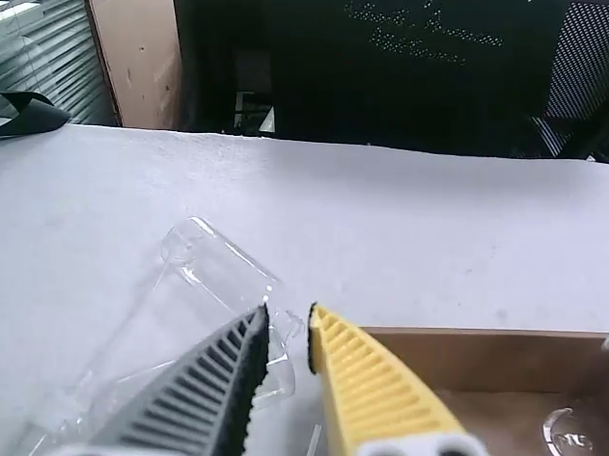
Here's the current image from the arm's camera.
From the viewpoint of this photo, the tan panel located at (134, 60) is 0.91m away.
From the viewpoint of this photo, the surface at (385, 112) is 0.54m away.
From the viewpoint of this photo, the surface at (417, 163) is 0.44m away.
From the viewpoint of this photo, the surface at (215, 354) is 0.11m away.
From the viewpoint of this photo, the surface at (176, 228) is 0.34m away.
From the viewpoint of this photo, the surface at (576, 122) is 0.53m away.
